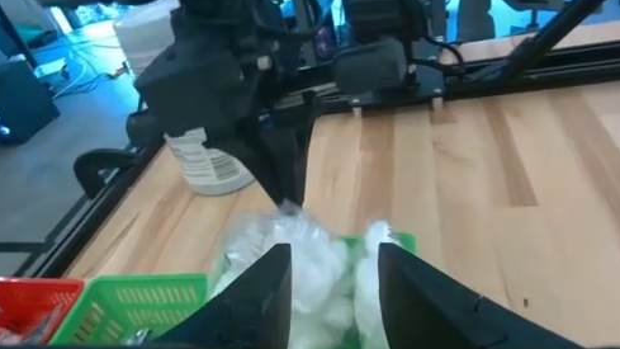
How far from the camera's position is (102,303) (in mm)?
342

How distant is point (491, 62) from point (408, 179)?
0.25m

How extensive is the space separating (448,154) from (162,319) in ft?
1.11

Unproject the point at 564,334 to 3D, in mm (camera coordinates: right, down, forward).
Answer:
(174, 109, 277)

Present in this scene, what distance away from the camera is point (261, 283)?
0.08m

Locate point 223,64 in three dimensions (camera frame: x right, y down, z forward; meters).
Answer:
(-0.038, -0.049, 0.182)

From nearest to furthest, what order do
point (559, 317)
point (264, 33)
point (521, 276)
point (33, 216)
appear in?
point (264, 33), point (559, 317), point (521, 276), point (33, 216)

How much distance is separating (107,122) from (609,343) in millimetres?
3391

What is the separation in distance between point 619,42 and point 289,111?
20.50 inches

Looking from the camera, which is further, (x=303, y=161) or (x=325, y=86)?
(x=303, y=161)

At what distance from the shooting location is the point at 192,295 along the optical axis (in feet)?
1.07

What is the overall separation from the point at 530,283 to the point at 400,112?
12.01 inches

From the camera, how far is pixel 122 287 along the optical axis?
34.0 centimetres

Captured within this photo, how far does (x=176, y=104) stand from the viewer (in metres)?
0.20

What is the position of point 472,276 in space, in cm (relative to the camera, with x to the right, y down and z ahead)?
(13.1, 8.2, 33.1)

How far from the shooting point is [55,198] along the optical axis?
2360 mm

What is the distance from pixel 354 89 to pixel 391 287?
0.14 m

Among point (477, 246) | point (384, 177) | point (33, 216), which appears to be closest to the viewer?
point (477, 246)

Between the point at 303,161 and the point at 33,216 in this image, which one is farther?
the point at 33,216

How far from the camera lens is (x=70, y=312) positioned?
1.038 feet

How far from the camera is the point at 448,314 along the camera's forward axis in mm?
67

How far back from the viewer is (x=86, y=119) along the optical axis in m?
3.26

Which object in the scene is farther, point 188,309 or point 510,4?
point 510,4
